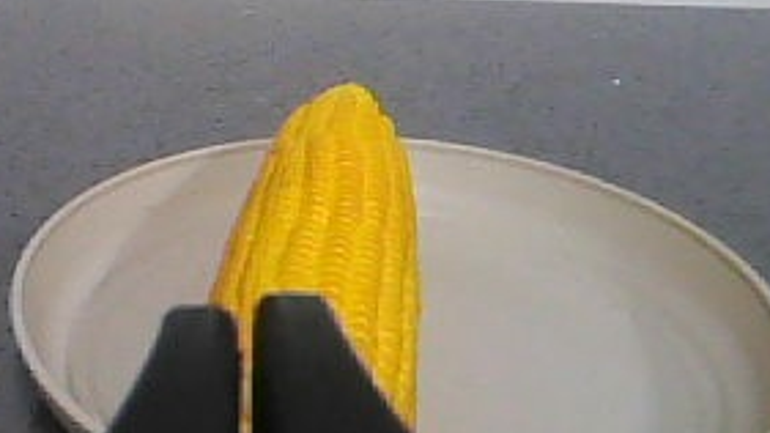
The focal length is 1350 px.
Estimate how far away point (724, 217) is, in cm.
45.8
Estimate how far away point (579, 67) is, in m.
0.60
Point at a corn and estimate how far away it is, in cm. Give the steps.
Position in the image: (327, 223)
Endpoints: (219, 274), (418, 262)
Size in the image = √((418 - 219)² + (274 - 262)²) = 199 px
Real size ≈ 5.2 cm
Depth = focal length · real size / size in the image = 1350 · 5.2 / 199 = 35.3 cm
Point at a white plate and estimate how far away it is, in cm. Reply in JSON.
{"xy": [612, 368], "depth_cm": 35.5}
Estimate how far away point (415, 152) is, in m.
0.44
